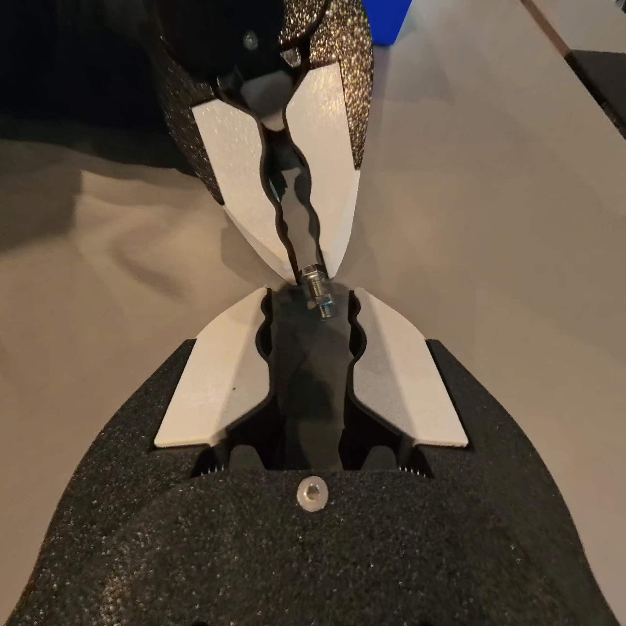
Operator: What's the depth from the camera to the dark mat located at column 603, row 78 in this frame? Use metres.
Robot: About 0.301 metres.
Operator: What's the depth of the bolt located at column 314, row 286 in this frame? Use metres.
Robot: About 0.143 metres.
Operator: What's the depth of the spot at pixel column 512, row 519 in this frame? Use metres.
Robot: About 0.048 metres.
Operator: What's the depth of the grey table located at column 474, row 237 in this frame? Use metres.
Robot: About 0.195 metres.
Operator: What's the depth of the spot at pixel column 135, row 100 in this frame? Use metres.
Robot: About 0.174 metres.
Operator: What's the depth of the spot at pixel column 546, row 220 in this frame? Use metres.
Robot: About 0.212 metres.
